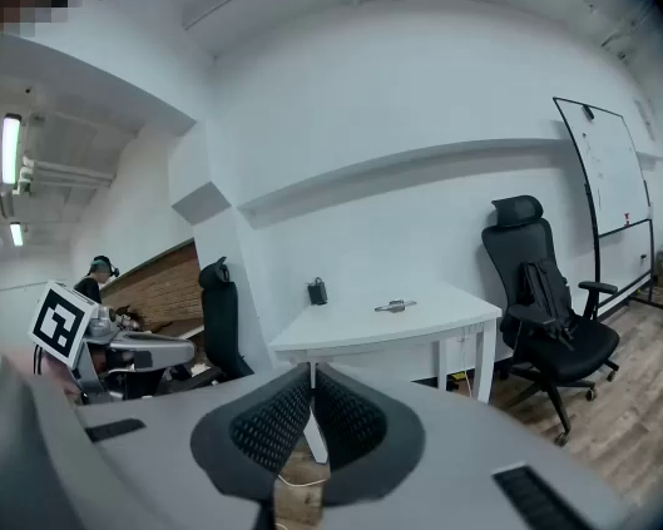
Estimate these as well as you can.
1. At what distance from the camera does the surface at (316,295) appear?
1.196 meters
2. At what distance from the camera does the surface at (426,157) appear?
1.091 meters
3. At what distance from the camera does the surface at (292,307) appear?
1.333 meters
